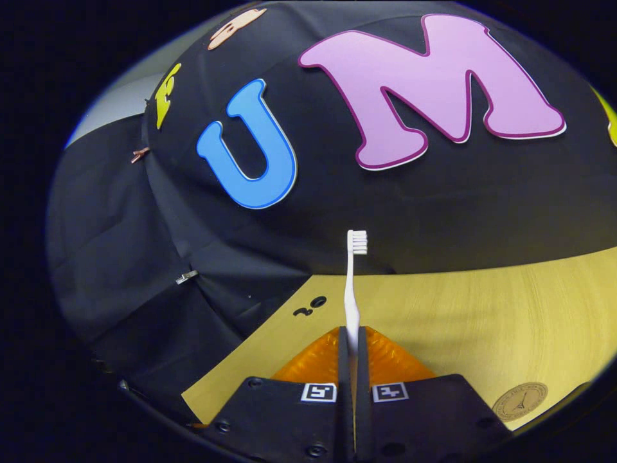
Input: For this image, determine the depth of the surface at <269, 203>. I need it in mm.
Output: around 490 millimetres
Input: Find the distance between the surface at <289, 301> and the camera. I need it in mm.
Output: around 638 millimetres
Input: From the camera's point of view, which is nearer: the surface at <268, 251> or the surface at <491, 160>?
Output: the surface at <491, 160>
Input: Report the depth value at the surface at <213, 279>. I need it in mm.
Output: around 799 millimetres
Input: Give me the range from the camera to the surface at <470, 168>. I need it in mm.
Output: around 230 millimetres
